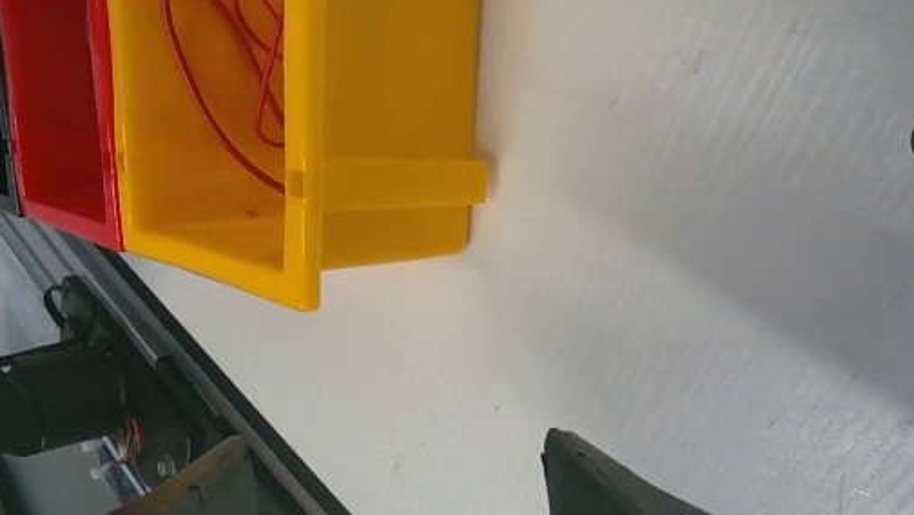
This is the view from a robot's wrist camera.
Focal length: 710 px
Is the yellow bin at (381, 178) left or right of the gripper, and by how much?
Left: 0.2in
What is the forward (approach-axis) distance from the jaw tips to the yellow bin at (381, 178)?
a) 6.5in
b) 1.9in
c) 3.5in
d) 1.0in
c
